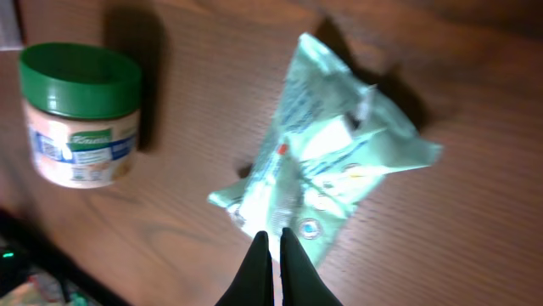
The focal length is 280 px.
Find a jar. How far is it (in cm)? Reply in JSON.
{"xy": [80, 79], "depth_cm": 15.7}
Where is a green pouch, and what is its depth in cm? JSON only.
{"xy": [342, 139], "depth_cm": 12.5}
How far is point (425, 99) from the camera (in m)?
0.129
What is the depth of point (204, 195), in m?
0.224
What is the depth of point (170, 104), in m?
0.202
